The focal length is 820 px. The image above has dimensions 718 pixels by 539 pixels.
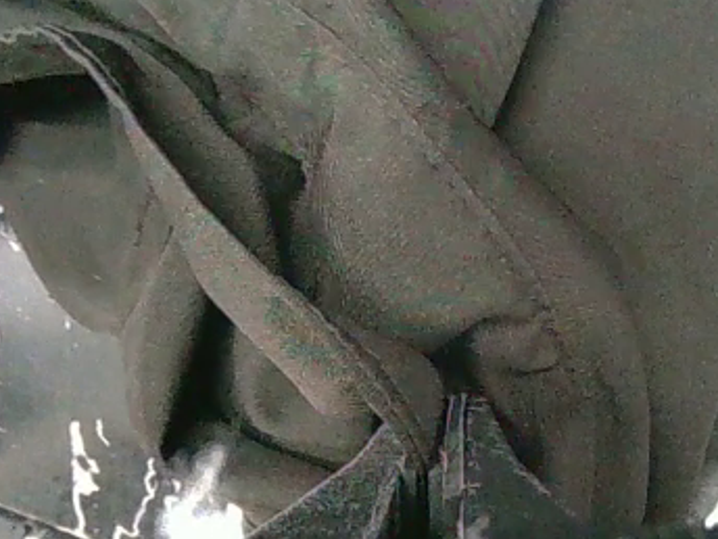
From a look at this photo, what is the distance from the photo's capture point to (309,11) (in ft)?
0.56

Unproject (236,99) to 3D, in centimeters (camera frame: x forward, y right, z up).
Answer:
(18.7, -2.6, 3.7)

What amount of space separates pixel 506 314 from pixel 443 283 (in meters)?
0.01

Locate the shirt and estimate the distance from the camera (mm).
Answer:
(441, 122), 166 mm

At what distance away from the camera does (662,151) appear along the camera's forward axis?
17.4 cm

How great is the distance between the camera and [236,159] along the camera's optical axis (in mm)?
184

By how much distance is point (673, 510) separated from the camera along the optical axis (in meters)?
0.19

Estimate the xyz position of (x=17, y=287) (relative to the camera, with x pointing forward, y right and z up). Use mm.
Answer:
(290, -111, -6)

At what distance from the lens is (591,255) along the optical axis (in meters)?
0.17

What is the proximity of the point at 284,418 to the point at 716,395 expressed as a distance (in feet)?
0.33

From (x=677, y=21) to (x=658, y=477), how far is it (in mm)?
104

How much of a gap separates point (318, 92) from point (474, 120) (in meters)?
0.03

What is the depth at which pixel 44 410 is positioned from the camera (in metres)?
0.30

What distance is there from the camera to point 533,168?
185 millimetres

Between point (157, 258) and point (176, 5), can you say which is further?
point (157, 258)

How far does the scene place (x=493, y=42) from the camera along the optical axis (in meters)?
0.18

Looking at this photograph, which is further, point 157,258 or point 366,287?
point 157,258

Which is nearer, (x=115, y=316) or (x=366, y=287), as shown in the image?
(x=366, y=287)
